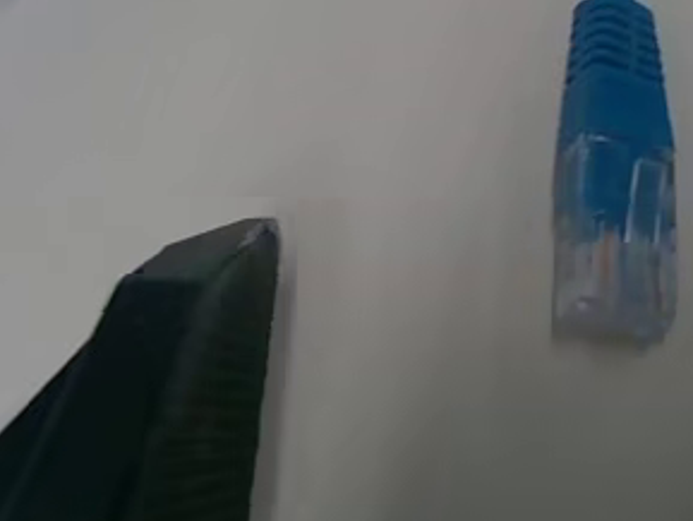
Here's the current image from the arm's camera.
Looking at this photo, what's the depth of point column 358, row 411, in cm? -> 9.9 centimetres
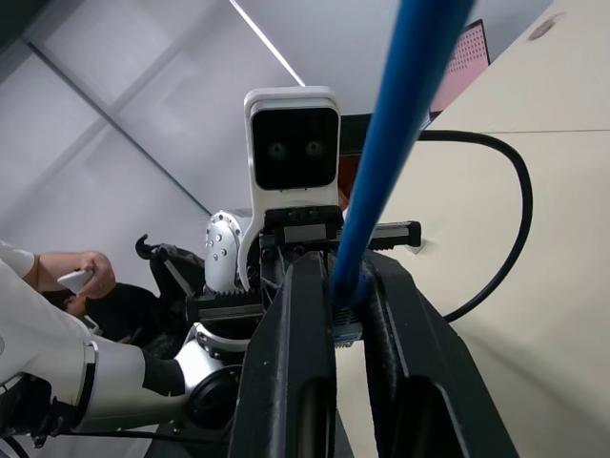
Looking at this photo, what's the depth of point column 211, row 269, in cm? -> 30.2 centimetres
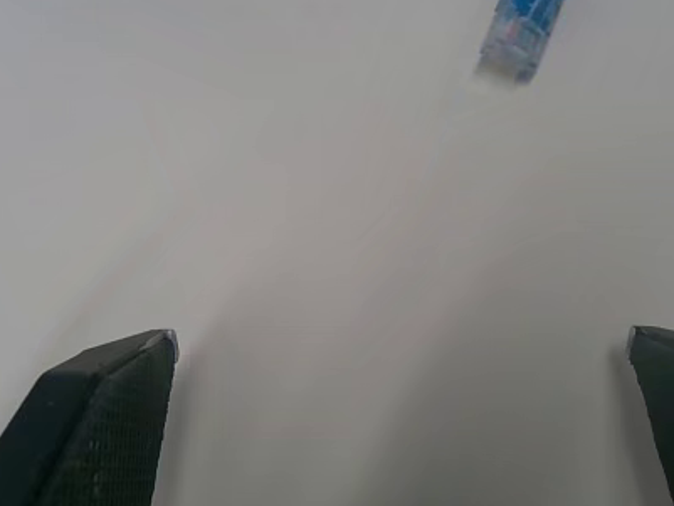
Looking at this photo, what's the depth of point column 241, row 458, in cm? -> 10.3 centimetres
